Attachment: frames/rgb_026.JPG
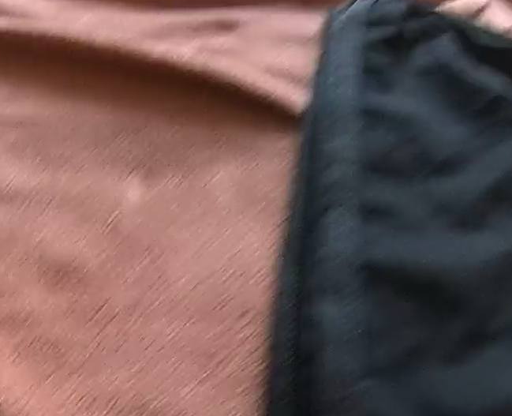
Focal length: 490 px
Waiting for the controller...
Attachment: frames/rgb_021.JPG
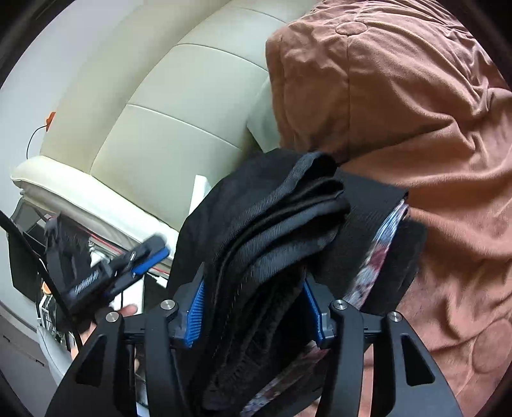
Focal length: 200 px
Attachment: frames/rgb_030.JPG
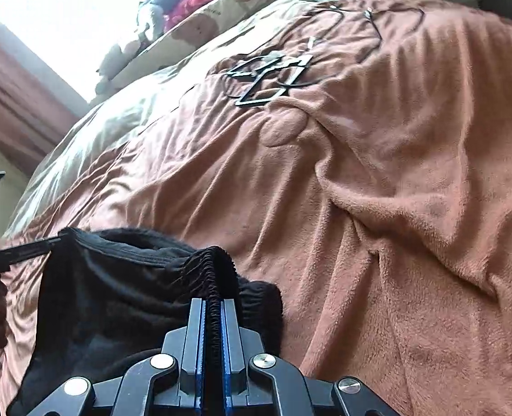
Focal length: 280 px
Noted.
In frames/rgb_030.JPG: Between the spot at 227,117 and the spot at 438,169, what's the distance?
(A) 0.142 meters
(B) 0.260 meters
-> B
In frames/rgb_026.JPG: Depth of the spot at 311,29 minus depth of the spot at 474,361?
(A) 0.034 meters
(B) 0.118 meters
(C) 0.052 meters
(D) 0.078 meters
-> B
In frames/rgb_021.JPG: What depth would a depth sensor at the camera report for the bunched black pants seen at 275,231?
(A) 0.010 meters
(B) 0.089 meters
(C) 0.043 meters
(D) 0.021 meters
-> B
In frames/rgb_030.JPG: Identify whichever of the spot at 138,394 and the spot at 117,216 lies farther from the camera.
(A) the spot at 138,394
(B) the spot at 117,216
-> B
